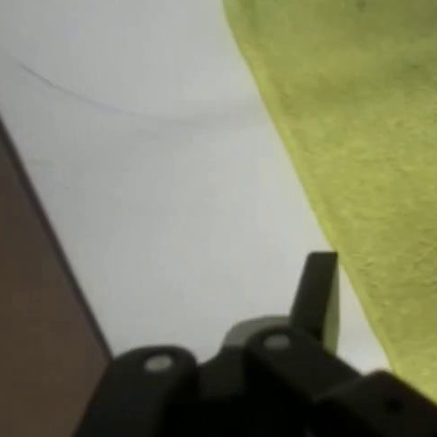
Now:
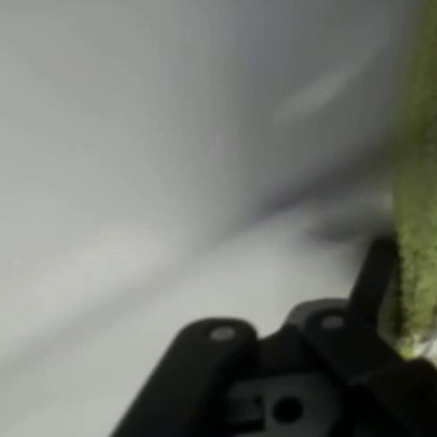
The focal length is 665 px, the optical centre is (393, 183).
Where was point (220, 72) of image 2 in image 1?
out of view
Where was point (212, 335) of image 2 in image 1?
on the gripper
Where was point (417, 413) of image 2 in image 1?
on the gripper
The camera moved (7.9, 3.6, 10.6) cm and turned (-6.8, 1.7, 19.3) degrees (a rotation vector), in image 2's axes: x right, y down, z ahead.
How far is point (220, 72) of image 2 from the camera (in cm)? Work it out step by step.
Match in image 1: out of view, so can't triangulate
Estimated depth ≈ 13.9 cm
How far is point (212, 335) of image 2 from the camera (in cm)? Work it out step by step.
Match in image 1: it moves with the camera, so can't triangulate
Estimated depth ≈ 11.5 cm
